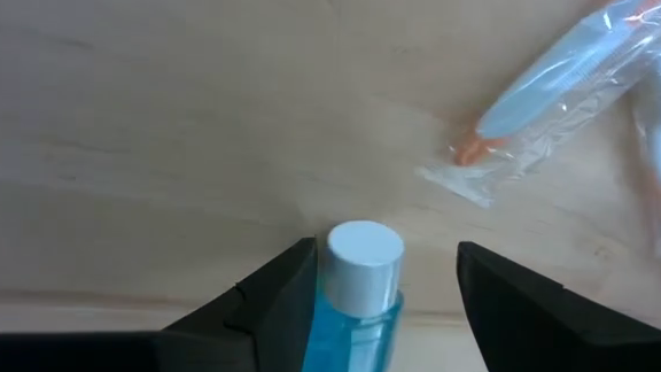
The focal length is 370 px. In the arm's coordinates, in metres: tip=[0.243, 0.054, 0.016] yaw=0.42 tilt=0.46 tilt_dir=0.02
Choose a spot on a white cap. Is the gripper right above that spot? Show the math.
White cap: pixel (365, 243)
Going straight down, the gripper lands at: (388, 255)
Gap right in the picture ≈ -0.005 m
Gap up in the picture ≈ 0.003 m
Picture right, in the arm's axes = (cos(yaw), sin(yaw)) = (cos(0.42), sin(0.42)) = (0.913, 0.408)
Picture up, in the arm's axes = (-sin(yaw), cos(yaw)) = (-0.408, 0.913)
Move = gap right × picture right + gap up × picture up = -0.005 × (0.913, 0.408) + 0.003 × (-0.408, 0.913) = (-0.006, 0.001) m
Goal = tip + move = (0.243, 0.054) + (-0.006, 0.001) = (0.237, 0.055) m
Length of the move = √((-0.006)² + 0.001²) = 0.006 m
Lined up (within 0.02 m)? 0.006 < 0.02, so yes
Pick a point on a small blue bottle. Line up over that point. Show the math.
Small blue bottle: pixel (359, 301)
Going straight down, the gripper lands at: (388, 255)
Gap right in the picture ≈ -0.011 m
Gap up in the picture ≈ -0.010 m
Picture right, in the arm's axes = (cos(yaw), sin(yaw)) = (cos(0.42), sin(0.42)) = (0.913, 0.408)
Picture up, in the arm's axes = (-sin(yaw), cos(yaw)) = (-0.408, 0.913)
Move = gap right × picture right + gap up × picture up = -0.011 × (0.913, 0.408) + (-0.010) × (-0.408, 0.913) = (-0.006, -0.014) m
Goal = tip + move = (0.243, 0.054) + (-0.006, -0.014) = (0.237, 0.040) m
Length of the move = √((-0.006)² + (-0.014)²) = 0.015 m
Already lined up (within 0.02 m)? 0.015 < 0.02, so yes
